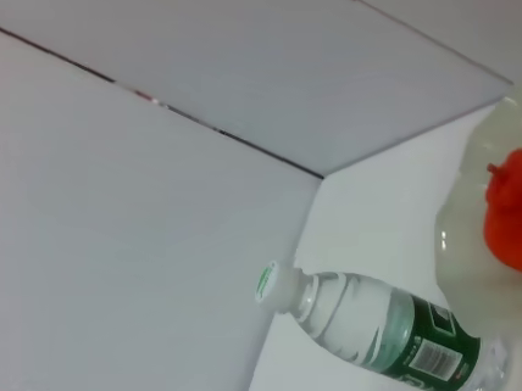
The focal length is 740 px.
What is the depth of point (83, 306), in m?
0.906
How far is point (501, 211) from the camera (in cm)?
47.1
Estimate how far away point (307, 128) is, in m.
0.862
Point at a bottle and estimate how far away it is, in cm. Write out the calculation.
Location: (381, 328)
Endpoints: (260, 278), (505, 379)
Size in pixels = √((505 - 260)² + (379 - 278)²) = 265 px
True size ≈ 18.2 cm
Distance from the camera = focal length · true size / size in pixels = 740 · 18.2 / 265 = 50.8 cm
